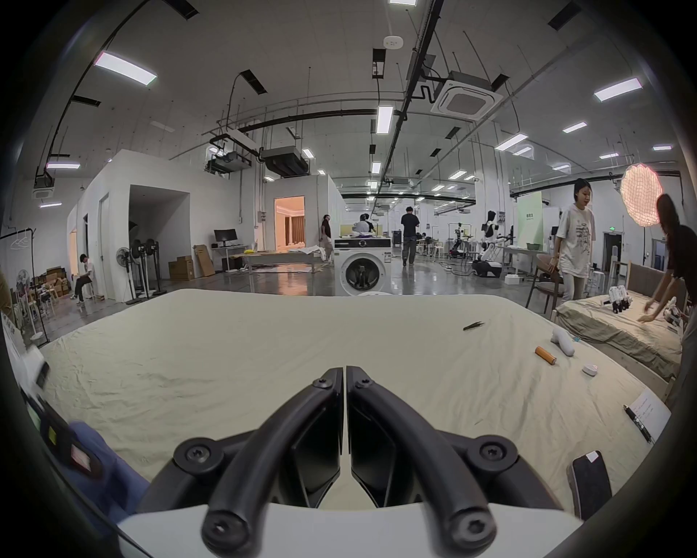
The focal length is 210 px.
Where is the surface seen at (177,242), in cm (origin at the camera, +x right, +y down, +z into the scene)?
(-480.6, -103.1, 443.5)

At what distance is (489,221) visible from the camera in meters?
4.074

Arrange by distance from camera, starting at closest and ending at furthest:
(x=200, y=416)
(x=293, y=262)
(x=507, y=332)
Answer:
(x=200, y=416) → (x=507, y=332) → (x=293, y=262)

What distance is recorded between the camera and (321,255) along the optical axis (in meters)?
2.125

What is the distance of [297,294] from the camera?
3.260 metres

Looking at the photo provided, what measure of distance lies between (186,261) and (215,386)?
5641 mm

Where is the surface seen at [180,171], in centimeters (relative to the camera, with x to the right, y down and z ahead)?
(-438.1, -281.5, 370.7)

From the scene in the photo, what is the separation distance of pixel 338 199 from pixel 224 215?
424.2cm

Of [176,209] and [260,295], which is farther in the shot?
[176,209]

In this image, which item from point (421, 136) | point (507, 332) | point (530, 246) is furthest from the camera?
point (421, 136)

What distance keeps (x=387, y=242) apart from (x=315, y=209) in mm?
5430

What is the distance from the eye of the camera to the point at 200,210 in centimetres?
470.2

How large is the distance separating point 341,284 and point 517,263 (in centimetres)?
489.3

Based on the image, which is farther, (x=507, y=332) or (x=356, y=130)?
(x=356, y=130)

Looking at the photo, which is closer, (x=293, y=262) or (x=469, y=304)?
(x=469, y=304)

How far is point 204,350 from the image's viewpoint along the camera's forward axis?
1.547 feet

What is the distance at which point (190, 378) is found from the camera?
0.346m

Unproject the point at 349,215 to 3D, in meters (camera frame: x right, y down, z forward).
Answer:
(0.034, -2.462, 7.655)

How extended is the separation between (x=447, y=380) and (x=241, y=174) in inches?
305.83

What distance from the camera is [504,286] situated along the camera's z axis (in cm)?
332.7

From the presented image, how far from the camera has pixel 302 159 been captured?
5891 millimetres

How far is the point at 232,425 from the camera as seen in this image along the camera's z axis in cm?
25.3

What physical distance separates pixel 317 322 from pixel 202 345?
39.3cm
